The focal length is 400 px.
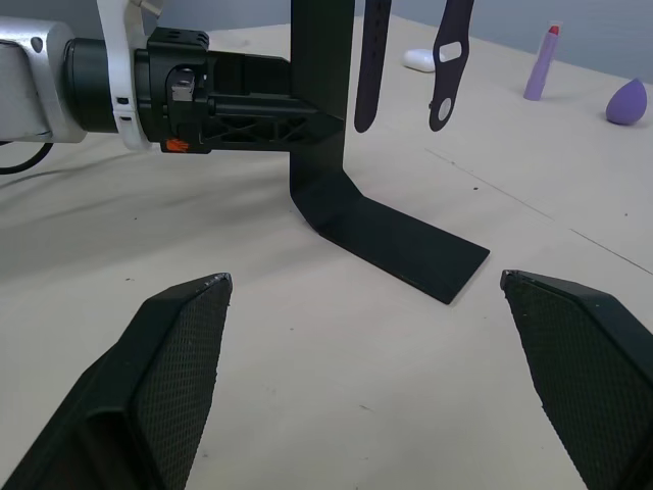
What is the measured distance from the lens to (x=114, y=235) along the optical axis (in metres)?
0.237

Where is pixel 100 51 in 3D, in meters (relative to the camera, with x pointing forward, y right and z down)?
(0.193, -0.113, -0.096)

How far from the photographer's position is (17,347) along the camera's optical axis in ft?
0.568

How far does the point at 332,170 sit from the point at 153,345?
0.206m

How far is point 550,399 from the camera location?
8.3cm

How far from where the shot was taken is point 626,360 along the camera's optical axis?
0.203 ft

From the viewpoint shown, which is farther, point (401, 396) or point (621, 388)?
point (401, 396)

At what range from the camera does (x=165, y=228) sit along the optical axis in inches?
9.57

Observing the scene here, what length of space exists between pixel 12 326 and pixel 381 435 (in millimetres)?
174

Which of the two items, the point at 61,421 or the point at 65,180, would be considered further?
the point at 65,180

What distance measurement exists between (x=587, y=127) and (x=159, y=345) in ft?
1.513

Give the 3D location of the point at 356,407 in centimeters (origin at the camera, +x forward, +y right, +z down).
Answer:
(15.4, 1.1, 6.3)

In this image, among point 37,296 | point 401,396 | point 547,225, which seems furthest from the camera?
point 547,225

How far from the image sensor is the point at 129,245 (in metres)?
0.229

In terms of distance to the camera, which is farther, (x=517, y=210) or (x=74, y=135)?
(x=517, y=210)

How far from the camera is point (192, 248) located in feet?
0.751

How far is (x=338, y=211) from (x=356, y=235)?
2.6 cm

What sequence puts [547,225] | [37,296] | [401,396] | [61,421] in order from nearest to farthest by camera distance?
[61,421]
[401,396]
[37,296]
[547,225]

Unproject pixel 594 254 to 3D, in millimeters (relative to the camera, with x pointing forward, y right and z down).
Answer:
(236, 160, 6)

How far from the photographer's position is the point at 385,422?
0.493 feet

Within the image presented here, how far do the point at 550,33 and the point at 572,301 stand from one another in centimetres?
47.1

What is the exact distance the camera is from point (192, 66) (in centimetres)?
19.1
